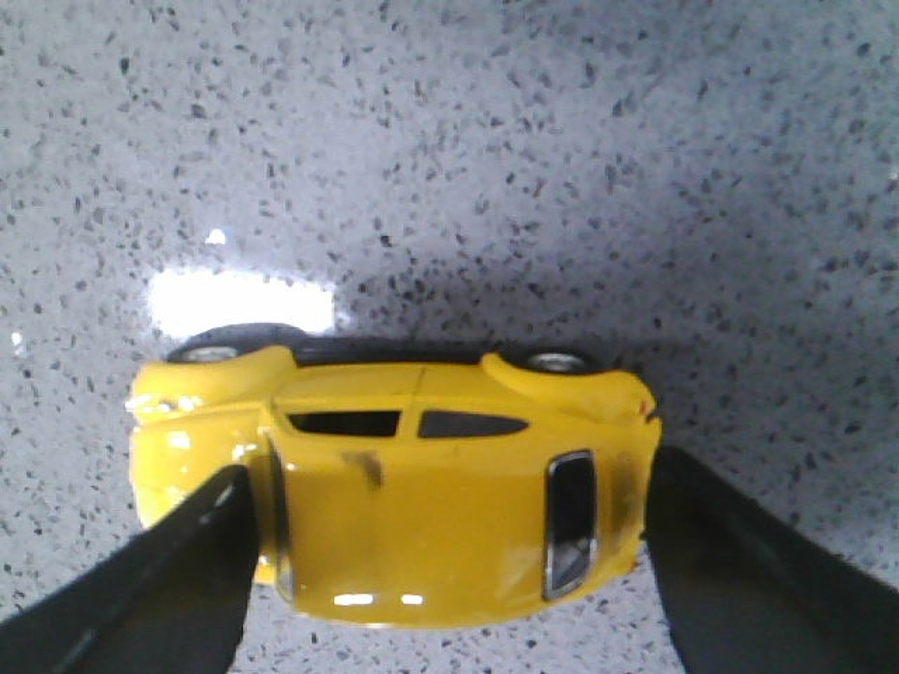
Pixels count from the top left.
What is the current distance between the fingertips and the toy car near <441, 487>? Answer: Measured at the fingertips, my distance to the toy car near <441, 487> is 0.009m.
